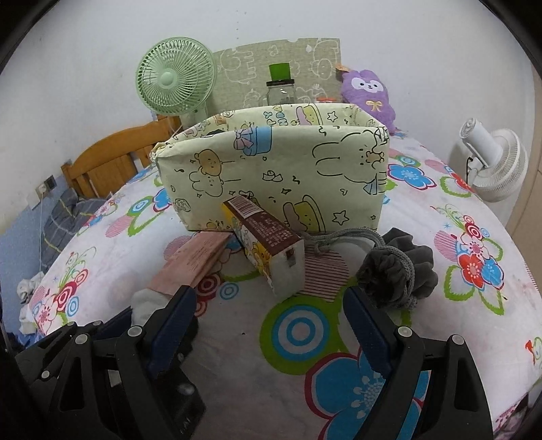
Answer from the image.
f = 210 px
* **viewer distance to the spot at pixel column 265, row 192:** 6.4 inches.
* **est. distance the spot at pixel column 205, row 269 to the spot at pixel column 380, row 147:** 6.2 inches.
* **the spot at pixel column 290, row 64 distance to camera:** 18.4 inches.
